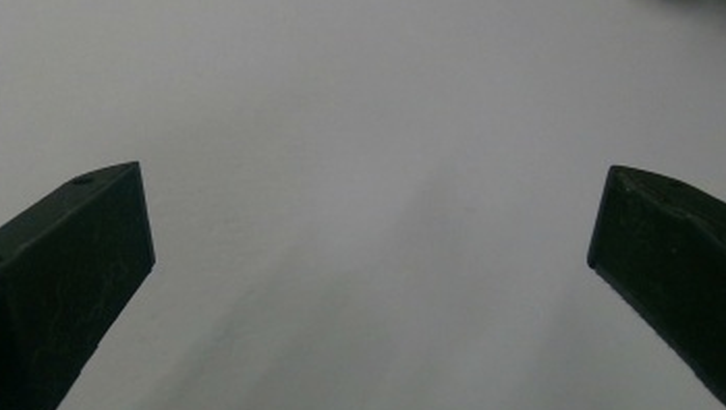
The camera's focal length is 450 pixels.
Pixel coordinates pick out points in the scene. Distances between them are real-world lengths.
(1) Distance between the spot at (511, 98) and the spot at (359, 131) please
Tell me briefly.
Solution: They're about 67 mm apart.
(2) Roughly how far is the spot at (600, 27) from the spot at (34, 102) in the actual scene? Tell me briefly.
Solution: About 250 mm, straight-line.
(3) From where this photo was taken, how far away is the spot at (34, 102)? Tell me briefly.
Solution: Roughly 164 mm.
(4) Depth to the spot at (600, 27), please. Tell me briefly.
Solution: Its depth is about 218 mm.
(5) Is the camera more than 300 mm away from the spot at (511, 98)?
Solution: No
(6) Looking at this photo, what's the depth of the spot at (403, 104)? Tell me briefly.
Solution: Approximately 182 mm.
